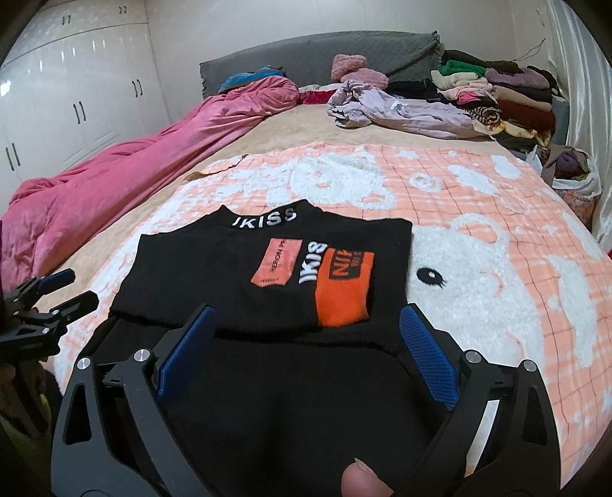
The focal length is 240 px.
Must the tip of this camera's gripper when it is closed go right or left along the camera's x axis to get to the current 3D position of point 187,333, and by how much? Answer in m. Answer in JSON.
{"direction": "left", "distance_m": 0.048}

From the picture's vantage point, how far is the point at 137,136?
1.87 meters

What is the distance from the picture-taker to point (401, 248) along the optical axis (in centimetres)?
24.8

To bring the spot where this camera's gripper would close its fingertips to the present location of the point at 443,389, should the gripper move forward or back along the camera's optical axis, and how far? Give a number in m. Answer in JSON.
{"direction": "back", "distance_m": 0.070}

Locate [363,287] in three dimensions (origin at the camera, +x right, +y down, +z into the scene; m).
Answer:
(0.052, 0.039, 0.206)

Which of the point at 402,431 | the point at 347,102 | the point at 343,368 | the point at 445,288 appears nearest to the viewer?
the point at 402,431

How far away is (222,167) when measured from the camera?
0.60 m

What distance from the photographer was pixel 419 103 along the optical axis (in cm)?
107.5

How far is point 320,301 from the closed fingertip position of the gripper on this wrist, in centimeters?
8.2

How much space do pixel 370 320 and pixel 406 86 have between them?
179.0cm

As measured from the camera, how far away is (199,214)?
41.5cm

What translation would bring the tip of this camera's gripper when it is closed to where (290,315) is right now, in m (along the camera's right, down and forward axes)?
(-0.015, 0.027, 0.070)

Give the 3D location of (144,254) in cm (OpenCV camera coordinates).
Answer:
(-25.2, 1.6, 30.8)

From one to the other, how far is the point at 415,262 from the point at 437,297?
0.05 metres

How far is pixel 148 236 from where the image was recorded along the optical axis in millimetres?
326

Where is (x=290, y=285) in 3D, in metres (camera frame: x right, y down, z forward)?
(-0.015, 0.041, 0.231)

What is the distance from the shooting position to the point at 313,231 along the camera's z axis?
29.9cm

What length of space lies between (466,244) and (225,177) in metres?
0.52

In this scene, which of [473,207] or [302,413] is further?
[473,207]

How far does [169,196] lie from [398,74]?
181.9cm

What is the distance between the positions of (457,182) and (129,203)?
2.760 feet

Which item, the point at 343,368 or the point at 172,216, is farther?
the point at 172,216

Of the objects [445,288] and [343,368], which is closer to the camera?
[343,368]

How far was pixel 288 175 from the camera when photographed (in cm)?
47.5

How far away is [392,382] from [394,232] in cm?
16.8

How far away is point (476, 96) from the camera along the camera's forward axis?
3.153 feet

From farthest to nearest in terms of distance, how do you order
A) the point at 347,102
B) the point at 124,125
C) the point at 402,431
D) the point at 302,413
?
the point at 124,125 → the point at 347,102 → the point at 302,413 → the point at 402,431
